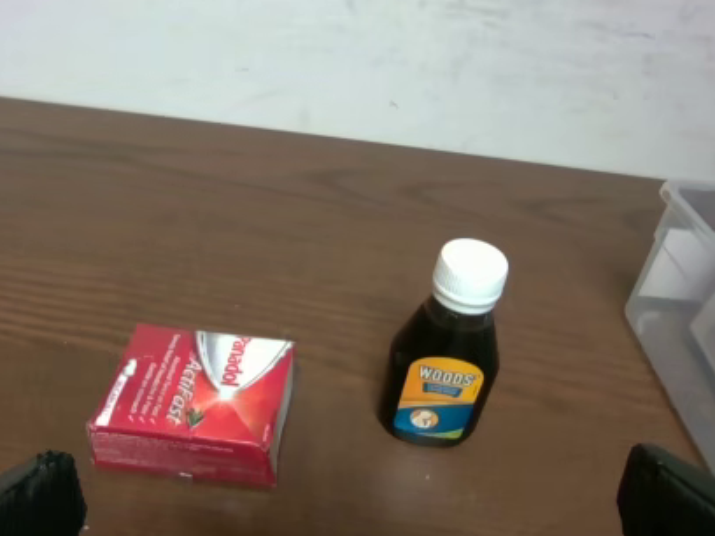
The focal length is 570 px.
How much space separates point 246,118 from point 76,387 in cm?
37.5

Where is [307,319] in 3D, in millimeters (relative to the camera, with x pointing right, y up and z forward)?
(-33, -34, 371)

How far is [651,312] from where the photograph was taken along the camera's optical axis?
1.278ft

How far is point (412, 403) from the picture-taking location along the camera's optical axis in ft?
0.926

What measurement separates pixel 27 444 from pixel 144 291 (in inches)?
4.94

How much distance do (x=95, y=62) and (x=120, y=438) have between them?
1.508 ft

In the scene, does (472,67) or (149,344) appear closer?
(149,344)

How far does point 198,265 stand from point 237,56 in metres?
0.264

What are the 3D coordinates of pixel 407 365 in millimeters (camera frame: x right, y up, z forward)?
(23, -46, 272)

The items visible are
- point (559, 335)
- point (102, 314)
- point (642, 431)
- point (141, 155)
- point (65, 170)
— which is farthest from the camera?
point (141, 155)

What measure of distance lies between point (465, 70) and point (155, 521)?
0.481 meters

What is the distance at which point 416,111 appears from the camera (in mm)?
589

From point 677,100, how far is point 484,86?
19.0cm

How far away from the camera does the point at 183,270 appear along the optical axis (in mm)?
397

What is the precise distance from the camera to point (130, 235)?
423 millimetres

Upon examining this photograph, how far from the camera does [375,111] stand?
59.1 centimetres

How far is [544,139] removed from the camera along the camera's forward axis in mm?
602

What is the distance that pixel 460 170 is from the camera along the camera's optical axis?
1.905 feet

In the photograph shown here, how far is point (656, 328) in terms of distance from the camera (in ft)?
1.248

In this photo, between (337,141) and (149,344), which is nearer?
(149,344)

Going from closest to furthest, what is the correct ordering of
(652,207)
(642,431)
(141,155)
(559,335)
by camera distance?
(642,431)
(559,335)
(141,155)
(652,207)

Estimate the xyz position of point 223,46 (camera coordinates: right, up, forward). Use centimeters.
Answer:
(-13.3, 21.9, 55.9)

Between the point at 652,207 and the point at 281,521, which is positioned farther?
the point at 652,207
